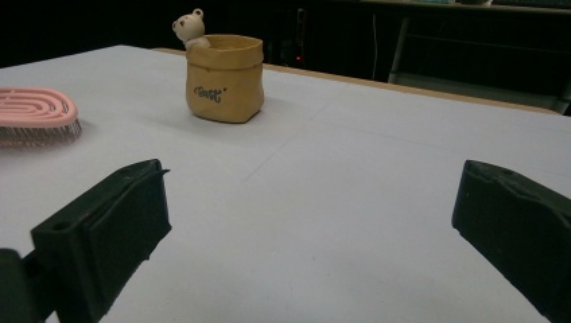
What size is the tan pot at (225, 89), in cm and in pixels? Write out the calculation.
Actual span: about 7.4 cm
Opposite edges: (187, 78), (260, 78)
Apparent span = 260 - 187 = 73 px
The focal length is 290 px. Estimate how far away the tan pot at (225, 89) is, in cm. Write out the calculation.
Distance from the camera = focal length * actual span / apparent span = 290 * 7.4 / 73 = 29.4 cm
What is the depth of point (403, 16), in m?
1.02
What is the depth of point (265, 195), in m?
0.21
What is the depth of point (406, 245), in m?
0.17
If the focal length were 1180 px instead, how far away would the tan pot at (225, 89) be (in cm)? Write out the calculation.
Distance from the camera = focal length * actual span / apparent span = 1180 * 7.4 / 73 = 119.6 cm
